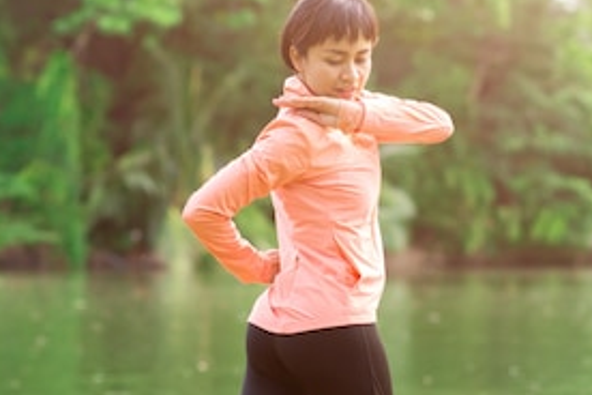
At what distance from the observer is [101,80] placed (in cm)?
5387

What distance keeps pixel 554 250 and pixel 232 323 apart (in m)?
32.8

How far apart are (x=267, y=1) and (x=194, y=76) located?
110 inches

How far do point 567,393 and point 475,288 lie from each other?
2374cm

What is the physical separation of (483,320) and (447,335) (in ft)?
12.1

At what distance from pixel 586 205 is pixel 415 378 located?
125 feet

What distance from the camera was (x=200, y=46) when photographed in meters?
55.4

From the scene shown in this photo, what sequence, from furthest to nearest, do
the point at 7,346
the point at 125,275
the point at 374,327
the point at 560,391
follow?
the point at 125,275
the point at 7,346
the point at 560,391
the point at 374,327

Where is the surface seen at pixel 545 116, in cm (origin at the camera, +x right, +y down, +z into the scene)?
(607, -195, 6068)

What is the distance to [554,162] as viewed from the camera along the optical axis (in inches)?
2421

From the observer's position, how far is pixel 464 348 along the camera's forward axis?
25704 millimetres

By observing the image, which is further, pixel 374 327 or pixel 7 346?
pixel 7 346

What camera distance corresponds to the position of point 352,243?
20.6 ft

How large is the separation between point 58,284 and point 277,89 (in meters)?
13.6

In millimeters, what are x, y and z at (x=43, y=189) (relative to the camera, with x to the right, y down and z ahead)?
(-5233, -156, 51763)

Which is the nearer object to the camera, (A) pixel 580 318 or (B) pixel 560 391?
(B) pixel 560 391

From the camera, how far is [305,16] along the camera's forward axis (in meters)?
6.33

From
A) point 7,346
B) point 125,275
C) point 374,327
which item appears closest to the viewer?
point 374,327

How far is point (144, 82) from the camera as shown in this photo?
56410 millimetres

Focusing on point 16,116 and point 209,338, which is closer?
point 209,338

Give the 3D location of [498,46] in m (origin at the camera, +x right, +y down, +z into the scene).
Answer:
(4.90, -3.65, 60.38)

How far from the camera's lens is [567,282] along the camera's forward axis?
159ft

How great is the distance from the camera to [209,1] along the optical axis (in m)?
54.7
